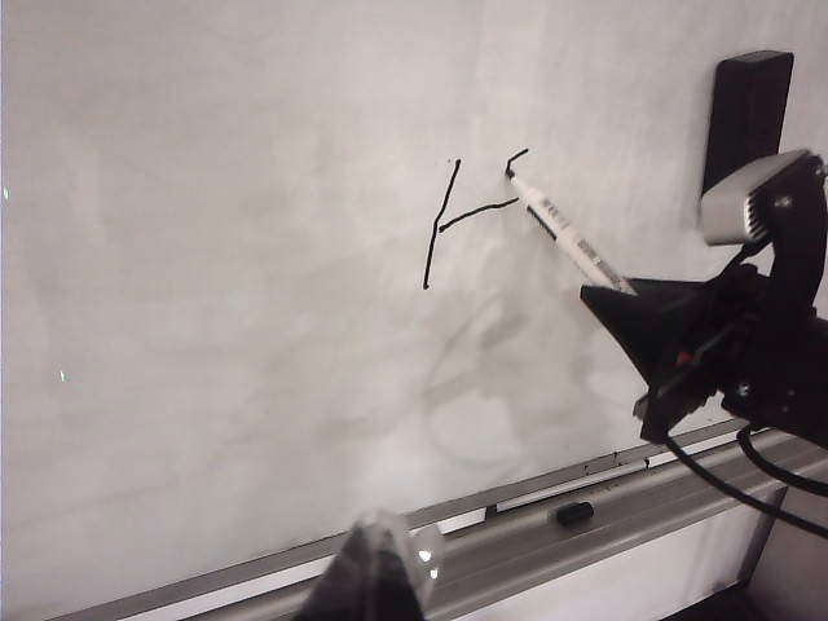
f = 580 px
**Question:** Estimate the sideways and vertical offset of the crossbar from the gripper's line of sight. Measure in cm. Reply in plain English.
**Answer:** For a straight-on approach to the crossbar, shift the end effector 4.6 cm right and 5.9 cm up.

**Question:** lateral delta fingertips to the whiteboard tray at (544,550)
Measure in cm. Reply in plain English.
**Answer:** To line the gripper up with the whiteboard tray, it needs to move 11.5 cm right.

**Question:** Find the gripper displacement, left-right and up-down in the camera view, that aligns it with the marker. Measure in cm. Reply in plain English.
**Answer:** To point right at the marker, I need to shift 10.3 cm right and 4.9 cm up.

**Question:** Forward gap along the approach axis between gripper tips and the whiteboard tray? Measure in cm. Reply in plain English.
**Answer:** Depth-wise, along the approach, the whiteboard tray lies in front of the fingers by 21.2 cm.

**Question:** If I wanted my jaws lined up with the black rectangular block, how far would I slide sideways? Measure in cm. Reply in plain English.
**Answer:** The horizontal offset in the image from the tool tip to the black rectangular block is 24.2 cm right.

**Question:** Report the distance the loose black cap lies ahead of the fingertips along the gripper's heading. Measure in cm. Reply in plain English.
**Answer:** Looking down the gripper's axis, the fingertips are behind the loose black cap by 25.2 cm.

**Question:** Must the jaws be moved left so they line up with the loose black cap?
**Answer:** no

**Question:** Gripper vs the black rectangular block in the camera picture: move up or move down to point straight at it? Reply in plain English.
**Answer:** In my own camera frame, to point at the black rectangular block I have to go up.

